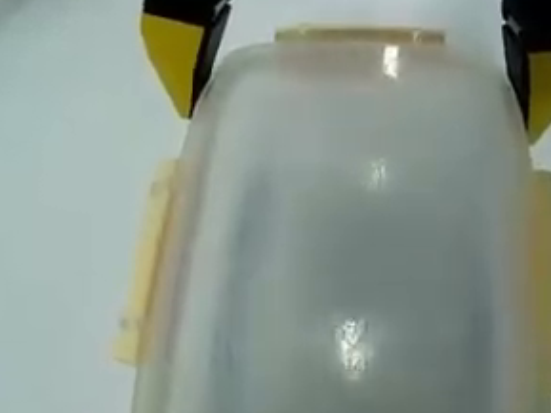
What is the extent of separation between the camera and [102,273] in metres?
0.197

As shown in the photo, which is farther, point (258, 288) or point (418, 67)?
point (418, 67)

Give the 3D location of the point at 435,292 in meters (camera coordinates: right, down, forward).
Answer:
(0.035, 0.018, 0.081)

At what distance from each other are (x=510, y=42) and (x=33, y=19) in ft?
1.618

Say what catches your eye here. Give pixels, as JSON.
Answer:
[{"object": "clear plastic food container", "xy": [346, 326]}]

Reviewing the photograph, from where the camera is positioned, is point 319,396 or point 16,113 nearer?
point 319,396

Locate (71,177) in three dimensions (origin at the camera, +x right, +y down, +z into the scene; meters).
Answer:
(-0.130, -0.022, 0.234)

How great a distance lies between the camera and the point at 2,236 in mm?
229

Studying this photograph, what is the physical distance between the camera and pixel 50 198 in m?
0.231

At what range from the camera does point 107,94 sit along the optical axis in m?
0.263

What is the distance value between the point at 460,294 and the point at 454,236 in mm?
14

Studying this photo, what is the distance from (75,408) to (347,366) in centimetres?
16.3

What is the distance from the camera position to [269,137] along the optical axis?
0.351 feet

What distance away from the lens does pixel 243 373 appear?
0.264ft

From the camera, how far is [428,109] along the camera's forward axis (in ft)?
0.339

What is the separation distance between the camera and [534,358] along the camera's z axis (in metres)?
0.072

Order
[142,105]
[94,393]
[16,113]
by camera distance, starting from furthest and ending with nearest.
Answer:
[16,113], [142,105], [94,393]

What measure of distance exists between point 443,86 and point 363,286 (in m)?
0.064
